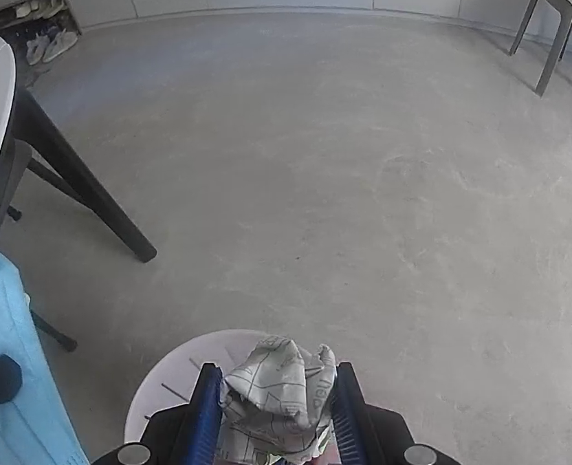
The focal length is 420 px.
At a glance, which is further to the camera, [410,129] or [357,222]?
[410,129]

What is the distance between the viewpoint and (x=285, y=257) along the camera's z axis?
1115 mm

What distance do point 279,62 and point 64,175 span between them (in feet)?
3.520

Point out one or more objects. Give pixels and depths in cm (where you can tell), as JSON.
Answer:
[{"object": "grey stool", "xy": [566, 25], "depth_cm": 114.2}, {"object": "bin", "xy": [167, 396]}]

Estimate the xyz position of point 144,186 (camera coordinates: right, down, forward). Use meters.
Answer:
(-0.453, -0.155, 1.309)

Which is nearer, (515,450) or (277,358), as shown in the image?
(277,358)

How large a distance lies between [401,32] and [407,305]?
1270 mm

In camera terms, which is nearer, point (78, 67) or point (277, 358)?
point (277, 358)

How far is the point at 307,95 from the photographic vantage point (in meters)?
1.471

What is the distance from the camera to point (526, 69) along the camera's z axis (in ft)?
4.922

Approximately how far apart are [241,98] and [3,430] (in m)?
1.493

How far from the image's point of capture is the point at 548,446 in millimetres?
769

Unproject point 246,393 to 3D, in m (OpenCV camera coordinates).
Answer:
(-0.010, 0.043, 0.107)

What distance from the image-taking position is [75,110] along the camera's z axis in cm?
160.8

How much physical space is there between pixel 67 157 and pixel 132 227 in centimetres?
30.1

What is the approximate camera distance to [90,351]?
3.311 ft

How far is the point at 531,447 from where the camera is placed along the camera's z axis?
30.56 inches

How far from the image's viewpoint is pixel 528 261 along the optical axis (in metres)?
1.040
